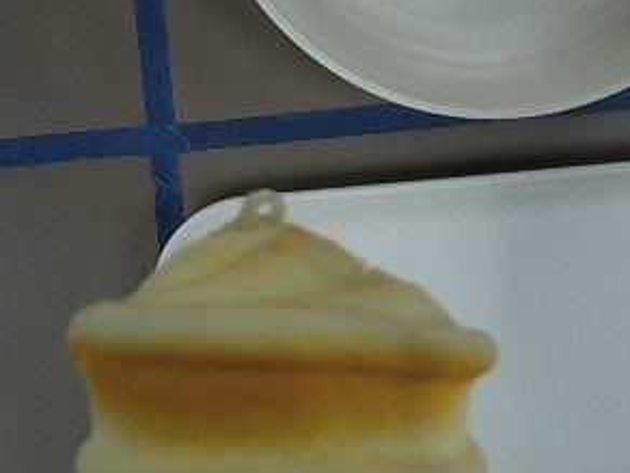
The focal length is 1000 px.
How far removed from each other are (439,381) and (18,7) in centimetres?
23.7

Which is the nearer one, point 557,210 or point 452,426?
point 452,426

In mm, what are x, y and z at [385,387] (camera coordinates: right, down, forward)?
(9, 20, 137)

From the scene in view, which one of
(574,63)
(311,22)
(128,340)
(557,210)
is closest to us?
(128,340)

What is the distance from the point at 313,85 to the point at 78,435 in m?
0.154

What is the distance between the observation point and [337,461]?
0.134m

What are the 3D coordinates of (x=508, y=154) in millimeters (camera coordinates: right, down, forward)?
(67, -28, 363)

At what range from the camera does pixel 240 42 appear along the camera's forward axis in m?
0.339

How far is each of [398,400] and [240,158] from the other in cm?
22.0

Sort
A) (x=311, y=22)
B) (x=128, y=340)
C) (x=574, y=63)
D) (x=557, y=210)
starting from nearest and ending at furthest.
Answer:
(x=128, y=340) < (x=311, y=22) < (x=574, y=63) < (x=557, y=210)

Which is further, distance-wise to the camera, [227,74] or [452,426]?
[227,74]

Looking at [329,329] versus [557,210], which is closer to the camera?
[329,329]

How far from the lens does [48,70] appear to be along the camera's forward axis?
13.02 inches

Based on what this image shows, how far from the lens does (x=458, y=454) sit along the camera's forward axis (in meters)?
0.141

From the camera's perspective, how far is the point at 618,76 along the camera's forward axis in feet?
1.097

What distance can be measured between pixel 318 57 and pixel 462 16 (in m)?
0.058

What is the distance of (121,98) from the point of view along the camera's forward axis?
13.26 inches

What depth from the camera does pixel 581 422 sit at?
15.46 inches

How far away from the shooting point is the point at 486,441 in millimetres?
389

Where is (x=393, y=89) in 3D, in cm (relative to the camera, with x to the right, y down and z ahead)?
(2.4, -4.6, 32.3)

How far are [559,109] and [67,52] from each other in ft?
0.527

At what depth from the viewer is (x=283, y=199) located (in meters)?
0.344
